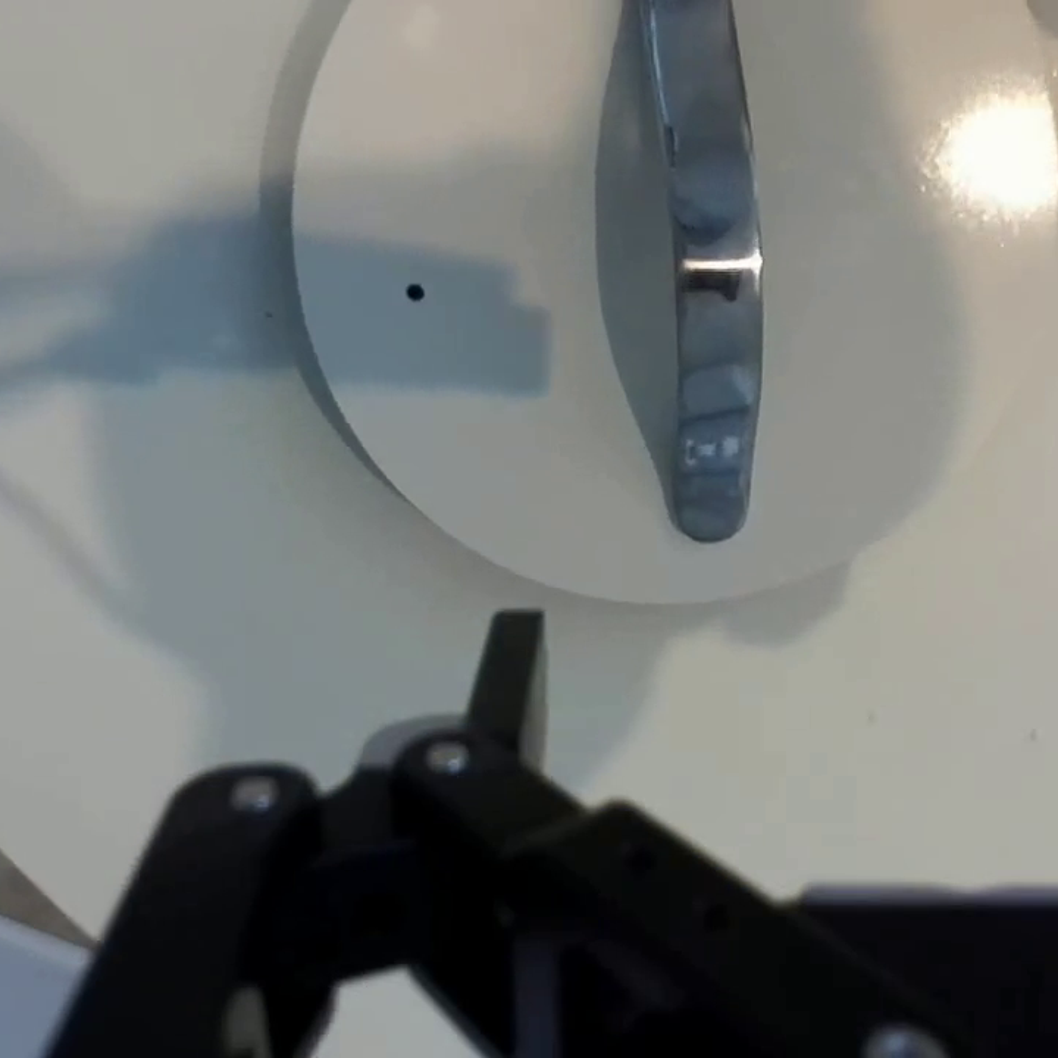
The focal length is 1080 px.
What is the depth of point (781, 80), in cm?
27.3
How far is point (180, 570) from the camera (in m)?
0.32
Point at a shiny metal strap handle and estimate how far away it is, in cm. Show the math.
Location: (697, 83)
Endpoints: (677, 271), (762, 265)
Span in pixels = √((762 - 677)² + (271 - 265)²) = 85 px
Actual span ≈ 2.1 cm
Distance = focal length · actual span / span in pixels = 1080 · 2.1 / 85 = 26.7 cm
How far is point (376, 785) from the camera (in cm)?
11.6
